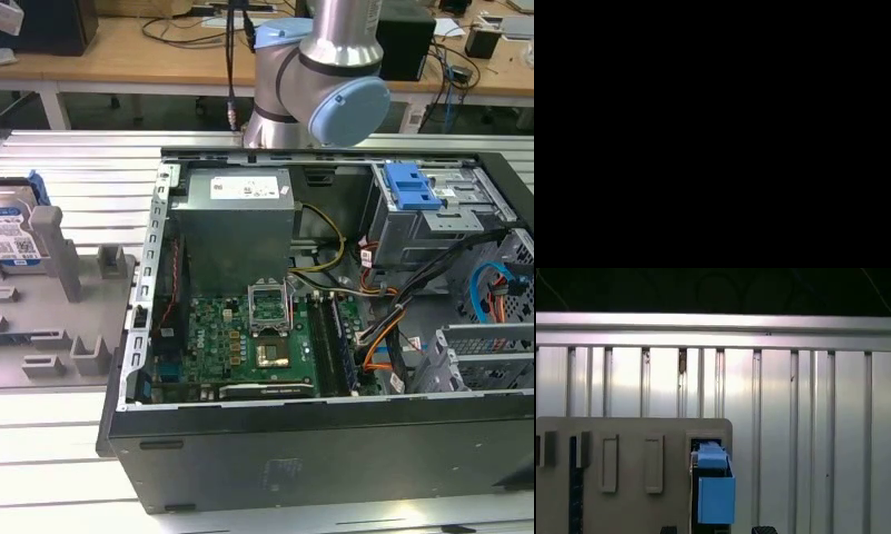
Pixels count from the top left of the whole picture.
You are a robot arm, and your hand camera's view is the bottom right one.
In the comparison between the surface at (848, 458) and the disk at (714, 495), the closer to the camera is the disk at (714, 495).
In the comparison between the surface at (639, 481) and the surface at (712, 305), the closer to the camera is the surface at (639, 481).
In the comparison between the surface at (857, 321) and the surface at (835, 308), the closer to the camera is the surface at (857, 321).
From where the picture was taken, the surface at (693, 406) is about 34.1 cm away.
